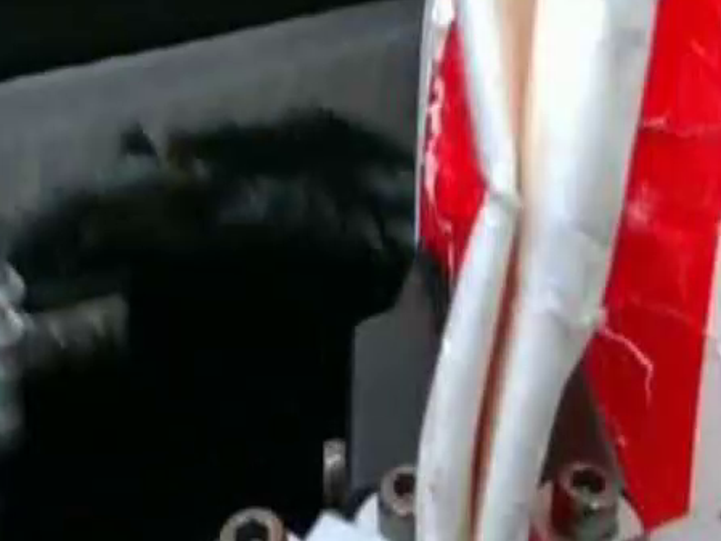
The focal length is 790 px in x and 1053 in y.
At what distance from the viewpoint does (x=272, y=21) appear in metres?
0.707

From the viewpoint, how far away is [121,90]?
0.615 meters

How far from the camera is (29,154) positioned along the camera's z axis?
0.581 m

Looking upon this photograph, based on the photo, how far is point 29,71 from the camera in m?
0.601

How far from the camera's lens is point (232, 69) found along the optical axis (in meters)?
0.665

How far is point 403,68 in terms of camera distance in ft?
2.526

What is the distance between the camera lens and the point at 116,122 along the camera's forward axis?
60.5 cm

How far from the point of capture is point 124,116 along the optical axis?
608mm

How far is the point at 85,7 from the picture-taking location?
1.984 feet
